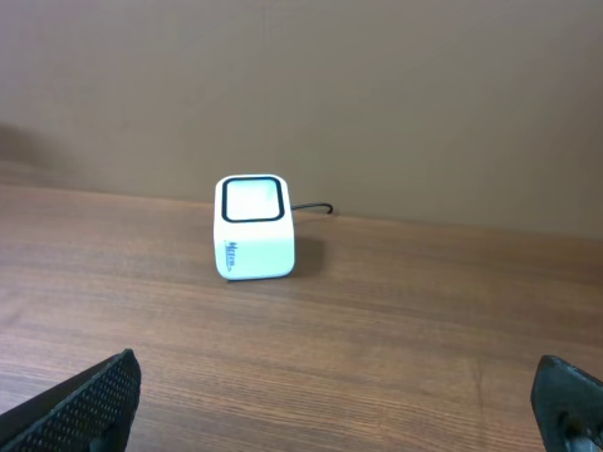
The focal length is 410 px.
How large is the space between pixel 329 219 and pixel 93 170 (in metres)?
0.416

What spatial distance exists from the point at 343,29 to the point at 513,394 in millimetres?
463

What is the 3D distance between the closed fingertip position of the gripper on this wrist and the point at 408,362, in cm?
28.7

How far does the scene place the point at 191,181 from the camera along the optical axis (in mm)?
687

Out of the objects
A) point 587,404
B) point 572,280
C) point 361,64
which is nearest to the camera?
point 587,404

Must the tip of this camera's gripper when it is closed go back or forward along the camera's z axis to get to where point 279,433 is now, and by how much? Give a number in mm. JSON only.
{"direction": "forward", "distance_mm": 200}

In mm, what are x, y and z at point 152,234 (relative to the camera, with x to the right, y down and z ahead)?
(-206, 11, 588)

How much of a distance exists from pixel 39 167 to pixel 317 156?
50.0cm

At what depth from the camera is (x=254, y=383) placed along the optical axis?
338 millimetres

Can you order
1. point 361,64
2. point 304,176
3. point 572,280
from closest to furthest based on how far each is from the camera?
1. point 572,280
2. point 361,64
3. point 304,176

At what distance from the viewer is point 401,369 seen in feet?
1.137

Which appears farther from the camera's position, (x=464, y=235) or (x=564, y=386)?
(x=464, y=235)

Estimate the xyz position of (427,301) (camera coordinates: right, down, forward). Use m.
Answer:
(0.138, 0.083, 0.435)

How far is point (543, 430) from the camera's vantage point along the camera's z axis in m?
0.085

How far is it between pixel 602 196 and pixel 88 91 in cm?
78.1

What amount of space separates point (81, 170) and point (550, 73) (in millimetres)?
739

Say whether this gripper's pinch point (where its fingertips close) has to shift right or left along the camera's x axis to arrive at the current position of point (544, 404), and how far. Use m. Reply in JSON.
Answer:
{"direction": "right", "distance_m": 0.045}

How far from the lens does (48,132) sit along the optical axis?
0.711m

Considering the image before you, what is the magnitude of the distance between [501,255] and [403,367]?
0.865 feet

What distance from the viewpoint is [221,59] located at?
58.5cm

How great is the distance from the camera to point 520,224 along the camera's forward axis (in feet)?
1.906

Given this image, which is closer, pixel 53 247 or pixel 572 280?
pixel 572 280

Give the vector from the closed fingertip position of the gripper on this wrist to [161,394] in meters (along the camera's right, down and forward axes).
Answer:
(-0.118, 0.099, 0.236)

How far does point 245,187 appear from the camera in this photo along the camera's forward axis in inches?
20.26

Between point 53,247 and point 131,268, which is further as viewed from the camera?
point 53,247

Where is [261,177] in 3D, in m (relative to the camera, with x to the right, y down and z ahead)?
(-0.049, -0.062, 0.531)

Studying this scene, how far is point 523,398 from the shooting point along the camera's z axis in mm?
313
